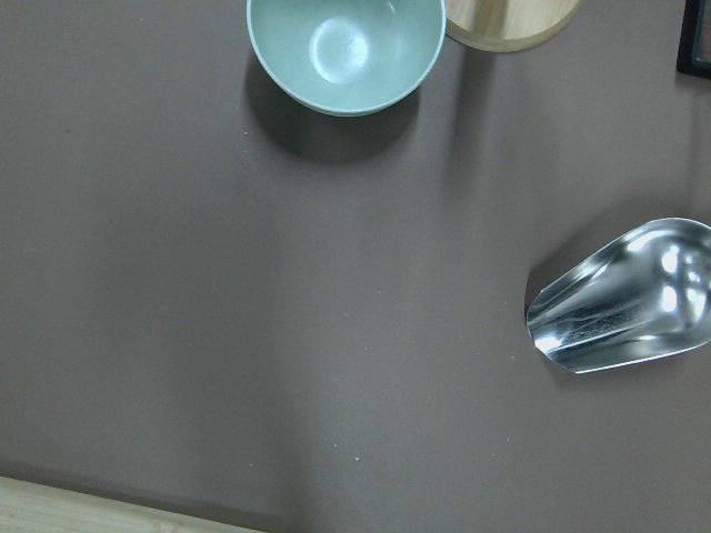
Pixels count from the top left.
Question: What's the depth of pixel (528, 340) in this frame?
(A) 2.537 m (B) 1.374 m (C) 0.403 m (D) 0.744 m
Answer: (C) 0.403 m

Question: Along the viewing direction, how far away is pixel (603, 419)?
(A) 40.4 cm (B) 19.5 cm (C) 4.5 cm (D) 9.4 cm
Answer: (A) 40.4 cm

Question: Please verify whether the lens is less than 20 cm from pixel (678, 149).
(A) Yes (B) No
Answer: (B) No

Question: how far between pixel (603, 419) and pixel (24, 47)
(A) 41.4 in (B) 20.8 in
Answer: (B) 20.8 in

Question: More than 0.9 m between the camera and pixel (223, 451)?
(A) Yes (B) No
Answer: (B) No

